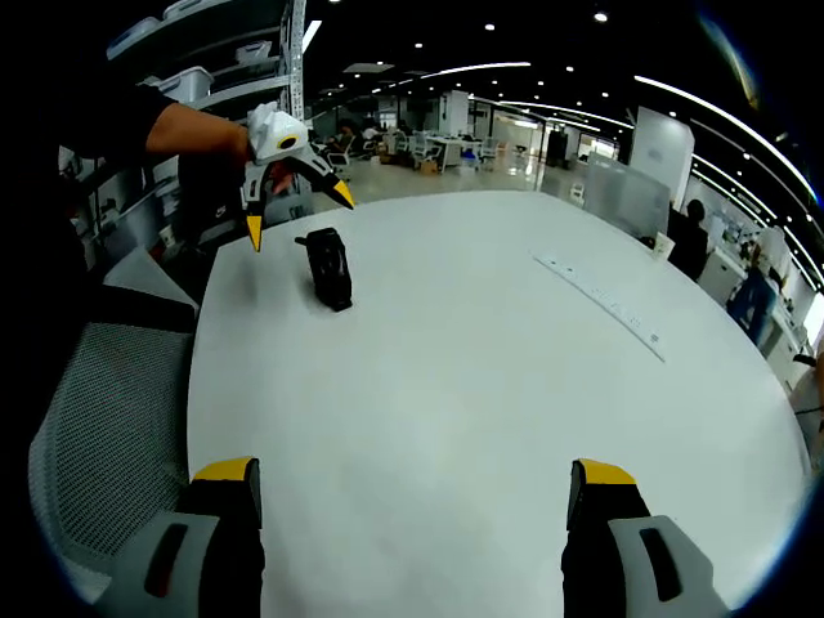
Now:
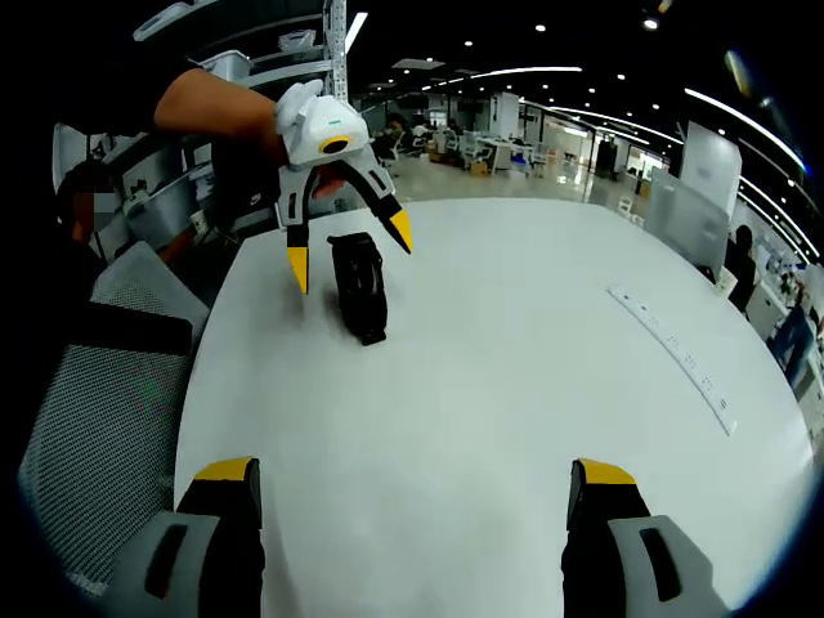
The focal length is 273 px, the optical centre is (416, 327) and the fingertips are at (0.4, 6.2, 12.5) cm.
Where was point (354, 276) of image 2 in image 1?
[326, 258]
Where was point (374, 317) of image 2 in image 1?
[342, 290]
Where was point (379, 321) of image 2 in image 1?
[346, 292]
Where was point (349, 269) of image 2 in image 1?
[322, 252]
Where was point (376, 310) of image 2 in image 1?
[343, 286]
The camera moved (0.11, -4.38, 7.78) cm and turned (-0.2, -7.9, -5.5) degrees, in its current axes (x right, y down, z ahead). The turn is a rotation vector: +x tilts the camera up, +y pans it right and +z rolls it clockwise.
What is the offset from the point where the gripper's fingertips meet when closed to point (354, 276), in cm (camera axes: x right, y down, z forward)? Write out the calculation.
In image 1: (326, 258)
Lens distortion: too large to triangulate
Depth by eye ≈ 25.5 cm
Right of the camera ≈ -5.9 cm
Down from the camera ≈ -5.0 cm
From the fingertips = (right, down, depth) - fingertips = (-5.9, -5.0, 25.5) - (0.4, 6.2, 12.5) = (-6.3, -11.2, 13.0) cm
Between the fingers? no
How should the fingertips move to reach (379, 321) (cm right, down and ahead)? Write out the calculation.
In image 1: (346, 292)
Lens distortion: small
Corrected for the turn = (346, 292) rotated by (0.2, 7.9, 5.5) degrees = (389, 287)
Shift in y = 287 - 321 = -34 px
Pixels from centre = 287 - 327 = -40 px
Depth = (focal length × move down - pixels from centre × move ahead) / shift = (273 × (-4.38) - (-40) × 7.78) / (-34) = (-1195.74 - (-311.2)) / (-34) = -884.54 / (-34) = 26.0 cm
Right of the camera = (x - centre x) × depth / focal length = (379 - 416) × 26.0 / 273 = -3.5 cm
Down from the camera = (y - centre y) × depth / focal length = (321 - 327) × 26.0 / 273 = -0.6 cm
From the fingertips = (right, down, depth) - fingertips = (-3.5, -0.6, 26.0) - (0.4, 6.2, 12.5) = (-3.9, -6.8, 13.5) cm
Between the fingers? no
